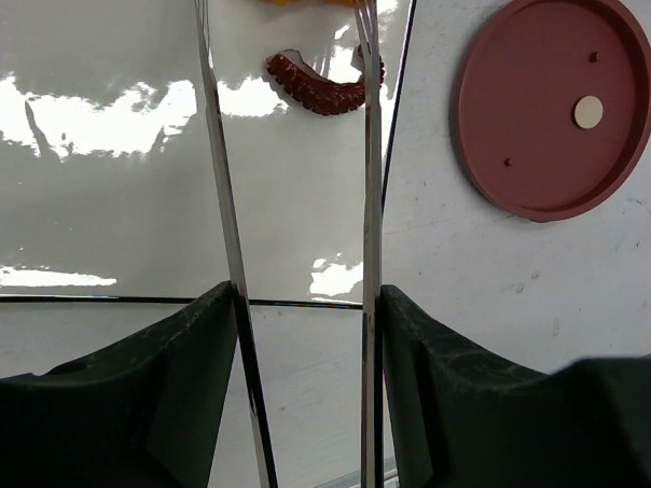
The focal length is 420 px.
Give me the depth of point <573, 15>. Answer in a sentence.

From the lens, point <573, 15> is about 266 mm away.

Can you measure point <517, 115> to point <9, 8>? Answer in a sentence.

The vector from point <517, 115> to point <9, 8> has a length of 277 mm.

What depth does the camera see point <9, 8> at? Answer in a sentence.

The camera is separated from point <9, 8> by 180 mm.

Need the closer of point <216, 24> and point <566, 282> to the camera. Answer in a sentence.

Point <216, 24> and point <566, 282> differ in depth, and the closer of them is point <216, 24>.

How far back from the lens is point <517, 115>? Answer in a sentence.

In this image, the depth of point <517, 115> is roughly 272 mm.

Camera distance of point <101, 331>? Answer in a sentence.

Point <101, 331> is at a depth of 229 mm.

how far away is point <236, 471> from the camera in this shot
Answer in a sentence.

The z-distance from the camera to point <236, 471> is 272 mm.

